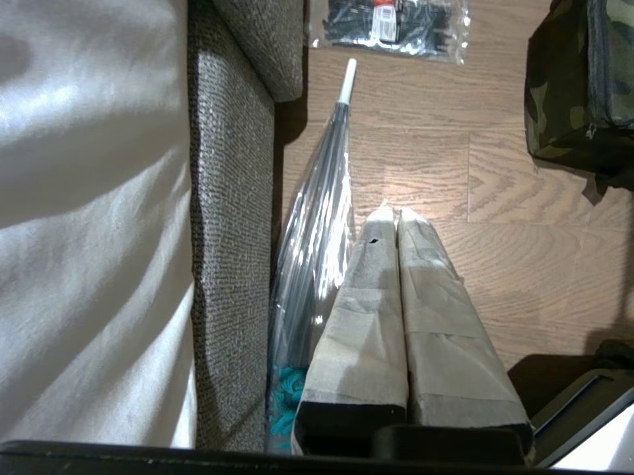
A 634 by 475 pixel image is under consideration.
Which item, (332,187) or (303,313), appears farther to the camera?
(332,187)

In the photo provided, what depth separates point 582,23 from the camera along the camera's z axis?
0.44 metres

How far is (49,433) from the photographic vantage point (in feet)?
0.57

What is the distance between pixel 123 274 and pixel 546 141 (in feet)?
1.71

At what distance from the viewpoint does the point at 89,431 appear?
0.630 feet

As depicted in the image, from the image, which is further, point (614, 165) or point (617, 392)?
point (614, 165)

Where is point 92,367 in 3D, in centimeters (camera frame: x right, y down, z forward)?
(-9.6, 5.6, 19.3)

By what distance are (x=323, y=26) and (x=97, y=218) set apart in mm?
539

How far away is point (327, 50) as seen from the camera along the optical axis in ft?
2.08

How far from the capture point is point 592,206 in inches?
22.59

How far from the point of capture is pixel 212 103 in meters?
0.31

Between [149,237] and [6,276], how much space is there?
0.288 ft

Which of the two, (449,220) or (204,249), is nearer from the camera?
(204,249)

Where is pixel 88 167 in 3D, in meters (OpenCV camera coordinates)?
(-0.097, -0.030, 0.192)

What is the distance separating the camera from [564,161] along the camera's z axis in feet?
1.86

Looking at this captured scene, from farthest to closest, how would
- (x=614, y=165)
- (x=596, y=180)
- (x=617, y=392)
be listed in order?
(x=596, y=180), (x=614, y=165), (x=617, y=392)

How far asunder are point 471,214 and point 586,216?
16.2 centimetres

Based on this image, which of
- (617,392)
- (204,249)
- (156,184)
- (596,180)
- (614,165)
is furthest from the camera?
(596,180)

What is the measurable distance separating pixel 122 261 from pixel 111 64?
0.299 ft

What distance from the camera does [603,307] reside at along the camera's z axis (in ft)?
1.85

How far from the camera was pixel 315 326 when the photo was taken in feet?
1.77

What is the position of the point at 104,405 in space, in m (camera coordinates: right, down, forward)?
(-0.096, 0.077, 0.202)

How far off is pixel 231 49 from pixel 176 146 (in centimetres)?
11.0
